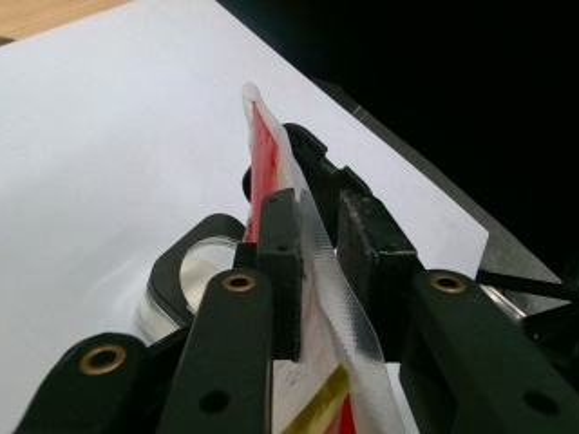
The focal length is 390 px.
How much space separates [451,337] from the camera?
0.201ft

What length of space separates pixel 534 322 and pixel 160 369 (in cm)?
168.3

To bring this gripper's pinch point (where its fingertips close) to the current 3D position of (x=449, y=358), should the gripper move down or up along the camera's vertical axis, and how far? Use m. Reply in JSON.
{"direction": "down", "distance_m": 0.020}

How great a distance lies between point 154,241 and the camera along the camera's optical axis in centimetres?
31.6

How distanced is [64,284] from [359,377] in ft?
0.859

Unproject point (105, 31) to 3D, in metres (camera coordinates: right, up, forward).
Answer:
(-0.189, 0.191, 0.397)

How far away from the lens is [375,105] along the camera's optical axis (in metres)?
1.012

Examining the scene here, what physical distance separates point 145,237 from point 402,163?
32.6 cm

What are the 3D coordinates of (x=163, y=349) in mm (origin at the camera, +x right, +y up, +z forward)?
(-22, -24, 69)

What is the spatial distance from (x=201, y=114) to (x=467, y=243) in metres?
0.342

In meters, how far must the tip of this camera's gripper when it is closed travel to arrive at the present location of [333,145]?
0.363

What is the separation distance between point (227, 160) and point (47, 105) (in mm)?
162

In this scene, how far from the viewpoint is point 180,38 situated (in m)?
0.437

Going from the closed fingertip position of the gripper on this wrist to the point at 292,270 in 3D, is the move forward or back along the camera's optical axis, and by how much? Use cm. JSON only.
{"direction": "back", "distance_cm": 3.0}

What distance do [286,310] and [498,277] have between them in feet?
4.992

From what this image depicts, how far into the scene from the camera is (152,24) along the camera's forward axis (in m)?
0.430

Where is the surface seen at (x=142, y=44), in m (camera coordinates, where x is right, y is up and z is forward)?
(-0.156, 0.183, 0.410)

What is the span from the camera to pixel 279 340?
0.281 ft

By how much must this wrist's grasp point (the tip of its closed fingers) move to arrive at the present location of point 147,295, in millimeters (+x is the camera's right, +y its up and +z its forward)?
(-91, -45, 119)

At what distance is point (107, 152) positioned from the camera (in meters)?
0.335

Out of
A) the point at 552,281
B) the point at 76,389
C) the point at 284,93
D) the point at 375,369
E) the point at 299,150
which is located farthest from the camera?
the point at 552,281

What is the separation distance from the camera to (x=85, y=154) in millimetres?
325

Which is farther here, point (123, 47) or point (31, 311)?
point (123, 47)

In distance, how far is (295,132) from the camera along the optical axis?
211 mm

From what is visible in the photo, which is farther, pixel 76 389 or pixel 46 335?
pixel 46 335

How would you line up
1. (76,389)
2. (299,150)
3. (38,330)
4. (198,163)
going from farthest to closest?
(198,163) > (38,330) > (299,150) > (76,389)

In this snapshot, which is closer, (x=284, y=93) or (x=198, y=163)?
(x=198, y=163)
